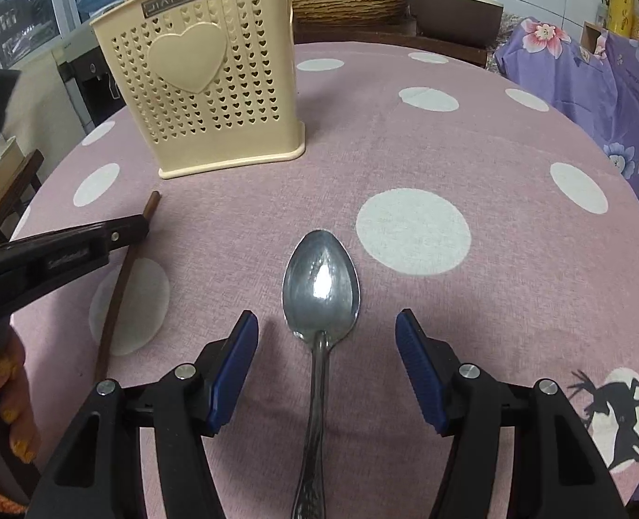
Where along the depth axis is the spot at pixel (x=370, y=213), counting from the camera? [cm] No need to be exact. 18
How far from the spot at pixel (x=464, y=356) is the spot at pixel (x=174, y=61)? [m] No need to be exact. 0.24
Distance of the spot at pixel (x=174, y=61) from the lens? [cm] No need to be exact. 14
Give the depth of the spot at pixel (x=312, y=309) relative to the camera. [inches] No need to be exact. 5
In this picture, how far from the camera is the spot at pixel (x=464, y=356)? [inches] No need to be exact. 5
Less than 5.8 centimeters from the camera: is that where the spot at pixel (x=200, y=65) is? No.
